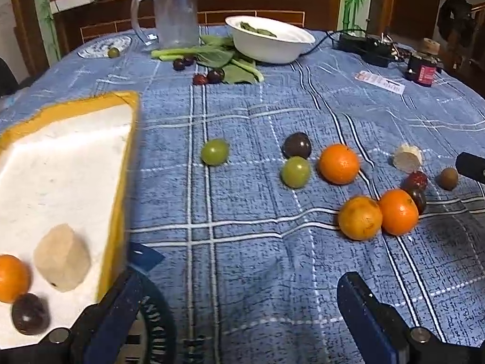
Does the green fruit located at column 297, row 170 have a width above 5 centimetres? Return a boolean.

False

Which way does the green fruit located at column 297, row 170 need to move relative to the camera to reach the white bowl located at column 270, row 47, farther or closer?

Farther.

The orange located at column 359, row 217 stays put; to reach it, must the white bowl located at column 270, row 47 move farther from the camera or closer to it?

Closer.

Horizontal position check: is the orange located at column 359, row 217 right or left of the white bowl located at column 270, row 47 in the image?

Right.

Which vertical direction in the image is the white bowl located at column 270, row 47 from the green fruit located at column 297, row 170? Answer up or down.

Up.

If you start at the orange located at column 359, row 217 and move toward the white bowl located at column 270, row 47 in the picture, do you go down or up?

Up.

